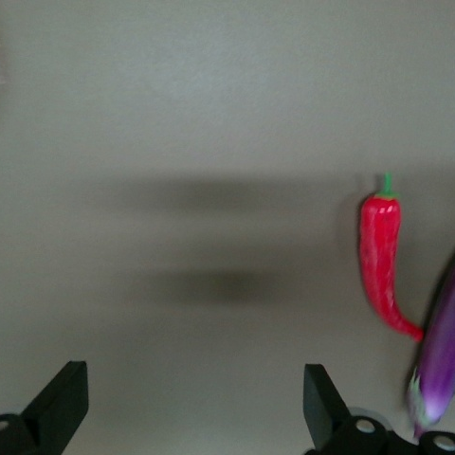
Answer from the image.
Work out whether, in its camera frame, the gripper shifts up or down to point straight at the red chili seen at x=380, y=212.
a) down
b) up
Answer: b
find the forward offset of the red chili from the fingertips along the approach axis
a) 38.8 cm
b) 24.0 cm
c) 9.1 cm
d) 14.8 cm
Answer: d
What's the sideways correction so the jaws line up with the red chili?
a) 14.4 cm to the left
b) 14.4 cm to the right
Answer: b
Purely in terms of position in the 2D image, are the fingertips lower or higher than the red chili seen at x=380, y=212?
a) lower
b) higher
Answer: a
